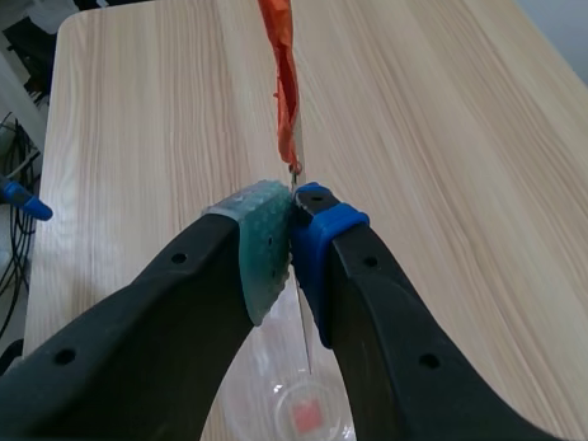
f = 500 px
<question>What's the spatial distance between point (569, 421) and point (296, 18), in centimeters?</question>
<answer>Approximately 53.9 centimeters.</answer>
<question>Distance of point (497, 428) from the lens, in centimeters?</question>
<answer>5.6 centimeters.</answer>
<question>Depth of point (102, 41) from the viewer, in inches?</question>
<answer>I'd say 25.1 inches.</answer>
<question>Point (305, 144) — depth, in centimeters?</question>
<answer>About 51.9 centimeters from the camera.</answer>
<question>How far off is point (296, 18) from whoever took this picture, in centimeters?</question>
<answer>Depth: 63.8 centimeters.</answer>
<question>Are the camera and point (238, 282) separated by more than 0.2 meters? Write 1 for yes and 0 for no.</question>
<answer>0</answer>
